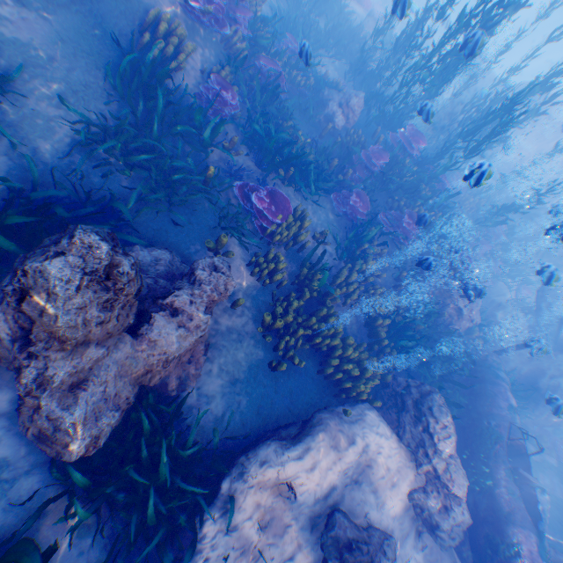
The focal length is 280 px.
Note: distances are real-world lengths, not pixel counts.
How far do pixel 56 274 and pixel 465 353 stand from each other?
10.1 meters

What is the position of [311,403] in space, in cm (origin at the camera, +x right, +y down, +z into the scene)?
(67, 268, 620)

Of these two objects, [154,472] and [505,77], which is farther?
[505,77]

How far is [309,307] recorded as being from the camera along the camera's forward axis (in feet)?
23.8

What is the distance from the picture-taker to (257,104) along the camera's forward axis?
29.6ft

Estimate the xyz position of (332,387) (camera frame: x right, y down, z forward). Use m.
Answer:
(1.22, 2.51, 6.66)

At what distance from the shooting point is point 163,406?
4.27 meters

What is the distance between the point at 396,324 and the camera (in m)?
8.08

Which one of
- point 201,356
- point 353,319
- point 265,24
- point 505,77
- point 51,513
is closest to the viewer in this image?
point 51,513

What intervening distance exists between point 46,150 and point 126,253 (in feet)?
11.9

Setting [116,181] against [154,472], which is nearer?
[154,472]

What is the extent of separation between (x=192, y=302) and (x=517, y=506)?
7.99 meters

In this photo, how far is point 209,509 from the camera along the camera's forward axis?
4.14 m

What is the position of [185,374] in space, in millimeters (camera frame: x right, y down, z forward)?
(-1703, 1641, 4977)

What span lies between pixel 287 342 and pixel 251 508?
2.93 m

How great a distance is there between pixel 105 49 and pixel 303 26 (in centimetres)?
1090

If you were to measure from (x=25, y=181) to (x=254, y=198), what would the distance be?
4260 mm

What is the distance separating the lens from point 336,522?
4.61m

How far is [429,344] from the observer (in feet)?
29.4

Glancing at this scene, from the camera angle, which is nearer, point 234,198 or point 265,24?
point 234,198

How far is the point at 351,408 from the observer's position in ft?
20.4

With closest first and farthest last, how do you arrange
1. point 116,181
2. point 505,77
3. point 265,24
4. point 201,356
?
point 201,356, point 116,181, point 265,24, point 505,77

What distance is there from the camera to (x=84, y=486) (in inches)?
134
